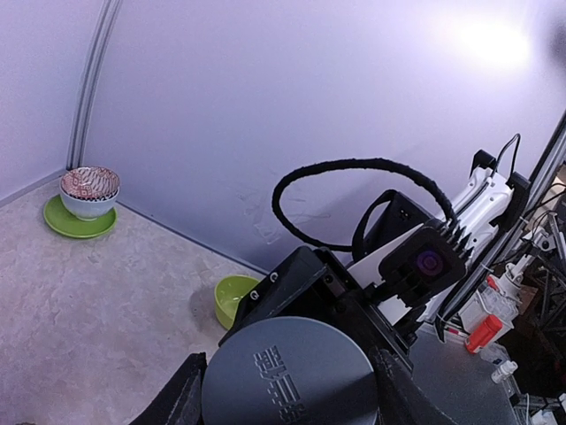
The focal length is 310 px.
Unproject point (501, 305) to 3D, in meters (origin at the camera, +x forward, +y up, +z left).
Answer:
(0.704, -0.260, -0.611)

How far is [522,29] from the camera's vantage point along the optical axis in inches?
17.17

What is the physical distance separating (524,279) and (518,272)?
2.52 m

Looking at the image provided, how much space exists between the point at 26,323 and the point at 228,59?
56.9cm

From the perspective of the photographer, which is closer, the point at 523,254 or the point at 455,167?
the point at 455,167

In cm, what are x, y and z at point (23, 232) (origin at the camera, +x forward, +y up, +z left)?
(41.6, -3.4, 45.9)

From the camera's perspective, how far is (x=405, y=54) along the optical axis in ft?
1.67

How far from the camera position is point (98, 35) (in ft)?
1.75

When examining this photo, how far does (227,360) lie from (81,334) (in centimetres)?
38.8

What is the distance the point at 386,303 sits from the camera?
19.7cm

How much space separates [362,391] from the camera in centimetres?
7.4

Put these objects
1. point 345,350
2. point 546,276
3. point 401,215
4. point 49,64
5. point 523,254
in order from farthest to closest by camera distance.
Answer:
point 546,276
point 523,254
point 49,64
point 401,215
point 345,350

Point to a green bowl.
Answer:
(234, 297)

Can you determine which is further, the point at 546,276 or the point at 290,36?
the point at 546,276

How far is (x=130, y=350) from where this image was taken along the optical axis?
362 millimetres

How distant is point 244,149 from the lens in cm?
62.8

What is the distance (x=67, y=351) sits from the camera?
308 mm

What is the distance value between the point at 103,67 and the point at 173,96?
210mm
